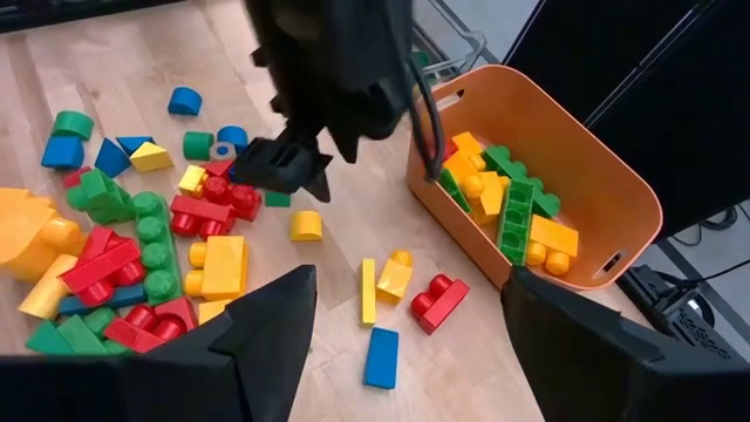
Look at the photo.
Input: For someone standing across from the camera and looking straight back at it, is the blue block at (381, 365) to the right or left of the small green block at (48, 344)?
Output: Left
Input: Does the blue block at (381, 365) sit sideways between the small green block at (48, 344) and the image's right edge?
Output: Yes
